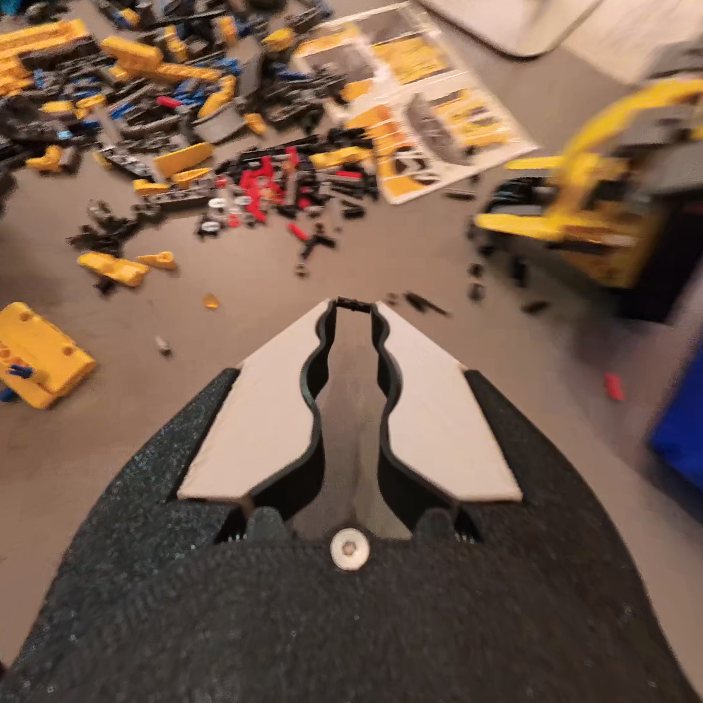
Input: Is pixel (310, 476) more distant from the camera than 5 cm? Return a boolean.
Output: True
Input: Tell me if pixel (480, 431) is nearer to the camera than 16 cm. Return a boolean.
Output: True
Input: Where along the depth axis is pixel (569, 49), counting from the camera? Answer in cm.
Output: Approx. 28.4 cm.
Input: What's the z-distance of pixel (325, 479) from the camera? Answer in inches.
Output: Approx. 6.9 in.
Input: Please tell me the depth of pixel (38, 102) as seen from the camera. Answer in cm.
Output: Approx. 22.8 cm.
